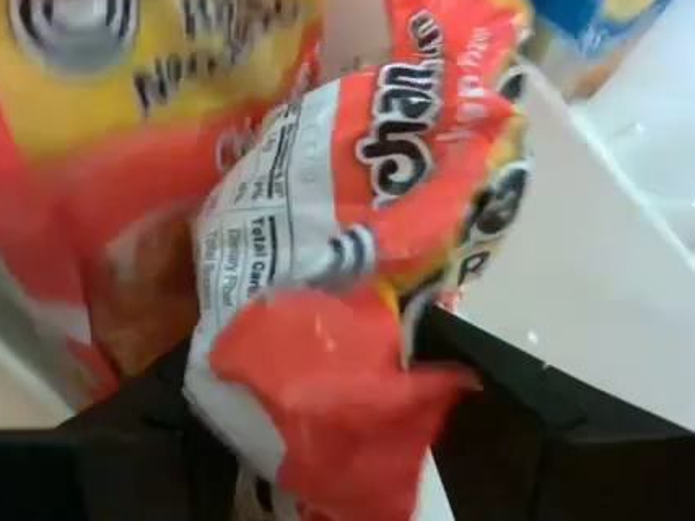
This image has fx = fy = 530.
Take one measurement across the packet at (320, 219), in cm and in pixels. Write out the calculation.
Physical span ≈ 4.1 cm
Edge pixels: (209, 198), (476, 250)
Span in pixels = √((476 - 209)² + (250 - 198)²) = 272 px
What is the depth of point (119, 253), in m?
0.095
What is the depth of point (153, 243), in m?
0.099
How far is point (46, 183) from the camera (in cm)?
8.1
